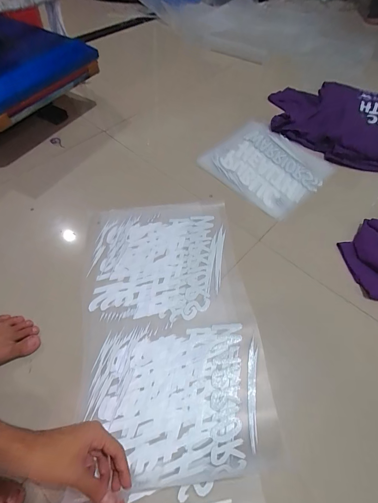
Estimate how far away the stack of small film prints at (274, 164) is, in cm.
81.8
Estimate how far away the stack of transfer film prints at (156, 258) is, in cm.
61.9
